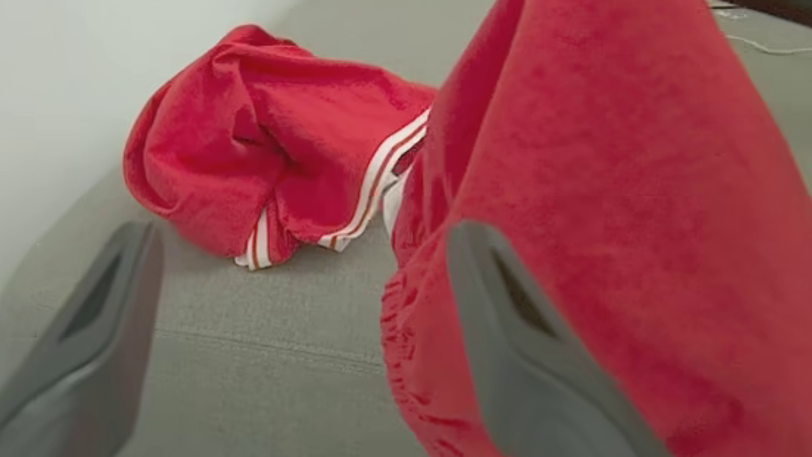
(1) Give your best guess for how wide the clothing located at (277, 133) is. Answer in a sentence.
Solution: The clothing located at (277, 133) is roughly 17.2 cm across.
